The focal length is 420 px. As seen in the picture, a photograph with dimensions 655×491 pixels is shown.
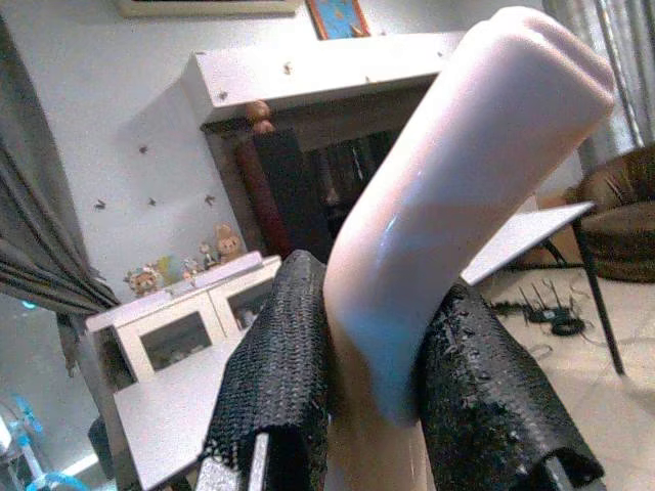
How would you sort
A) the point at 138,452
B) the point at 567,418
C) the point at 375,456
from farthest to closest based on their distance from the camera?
the point at 138,452 → the point at 375,456 → the point at 567,418

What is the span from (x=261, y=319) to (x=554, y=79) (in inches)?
2.34

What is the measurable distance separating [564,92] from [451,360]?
0.144 ft

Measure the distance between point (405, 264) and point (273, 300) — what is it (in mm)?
25

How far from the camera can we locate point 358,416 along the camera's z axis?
0.078m

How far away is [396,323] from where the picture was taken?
0.070 m

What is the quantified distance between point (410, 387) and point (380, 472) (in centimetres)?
2.3

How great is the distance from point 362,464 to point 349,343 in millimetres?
29

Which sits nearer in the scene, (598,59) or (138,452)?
(598,59)

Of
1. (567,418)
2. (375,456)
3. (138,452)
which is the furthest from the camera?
(138,452)

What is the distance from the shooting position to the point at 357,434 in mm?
80

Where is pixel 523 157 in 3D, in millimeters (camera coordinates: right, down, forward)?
(30, -13, 64)

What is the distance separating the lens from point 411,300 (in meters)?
0.069

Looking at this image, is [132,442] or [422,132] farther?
[132,442]

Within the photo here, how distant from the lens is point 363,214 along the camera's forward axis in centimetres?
7.3

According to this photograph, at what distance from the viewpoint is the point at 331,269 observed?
0.076 metres

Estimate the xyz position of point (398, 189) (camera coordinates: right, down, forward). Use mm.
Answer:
(12, -9, 68)

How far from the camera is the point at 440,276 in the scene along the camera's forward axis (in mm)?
68

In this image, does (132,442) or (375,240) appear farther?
(132,442)

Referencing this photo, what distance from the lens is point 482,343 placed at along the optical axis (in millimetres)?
64

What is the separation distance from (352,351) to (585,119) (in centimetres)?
5.3

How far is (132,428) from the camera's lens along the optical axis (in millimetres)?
919

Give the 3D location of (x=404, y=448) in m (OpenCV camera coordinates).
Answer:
(0.015, 0.040, 0.081)
